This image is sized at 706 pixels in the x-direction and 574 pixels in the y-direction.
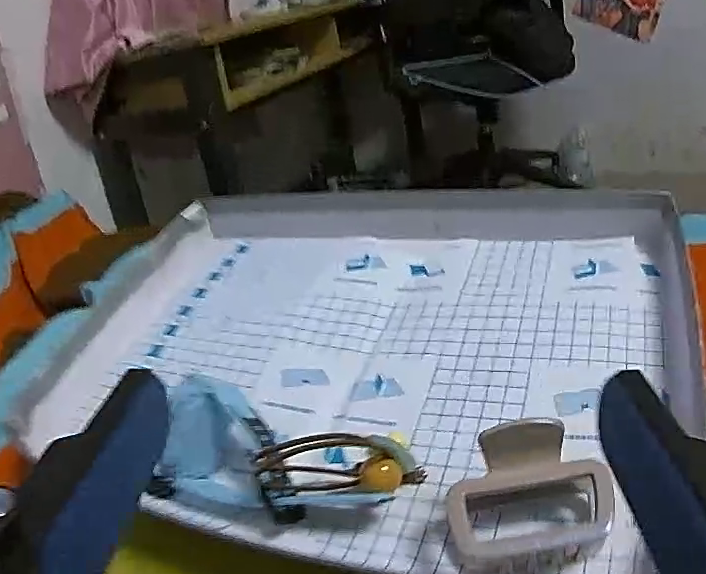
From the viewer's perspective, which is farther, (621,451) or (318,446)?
(318,446)

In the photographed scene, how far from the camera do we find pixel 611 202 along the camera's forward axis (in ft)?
1.152

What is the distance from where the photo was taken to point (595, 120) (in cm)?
189.1

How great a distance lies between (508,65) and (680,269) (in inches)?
51.02

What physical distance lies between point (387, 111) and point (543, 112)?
1.858 feet

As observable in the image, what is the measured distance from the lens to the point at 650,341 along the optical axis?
0.286m

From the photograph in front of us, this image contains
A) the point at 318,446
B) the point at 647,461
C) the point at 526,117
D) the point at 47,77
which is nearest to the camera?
the point at 647,461

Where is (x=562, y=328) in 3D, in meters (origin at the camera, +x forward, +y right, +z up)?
(0.309, 0.110, -0.023)

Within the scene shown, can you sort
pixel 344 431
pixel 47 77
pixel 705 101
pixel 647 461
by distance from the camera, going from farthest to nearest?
pixel 705 101, pixel 47 77, pixel 344 431, pixel 647 461

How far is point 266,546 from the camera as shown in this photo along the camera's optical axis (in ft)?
0.725

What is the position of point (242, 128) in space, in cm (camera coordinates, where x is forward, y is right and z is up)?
(117.7, -22.1, 31.3)

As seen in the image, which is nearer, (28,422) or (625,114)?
(28,422)

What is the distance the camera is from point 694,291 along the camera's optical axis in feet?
0.852

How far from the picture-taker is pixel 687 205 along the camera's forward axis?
174.1 centimetres

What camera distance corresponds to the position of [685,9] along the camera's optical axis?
1.583m

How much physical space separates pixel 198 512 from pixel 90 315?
0.182 meters

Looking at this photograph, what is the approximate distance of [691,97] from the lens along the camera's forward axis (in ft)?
5.611

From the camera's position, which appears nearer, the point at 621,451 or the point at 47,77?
the point at 621,451

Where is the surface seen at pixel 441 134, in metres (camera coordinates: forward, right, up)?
(2.115, 0.314, 0.541)

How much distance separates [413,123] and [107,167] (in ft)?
3.804

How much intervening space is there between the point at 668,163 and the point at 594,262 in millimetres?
1816

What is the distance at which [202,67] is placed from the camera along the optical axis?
1.044m

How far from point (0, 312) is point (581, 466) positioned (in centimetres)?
83.3
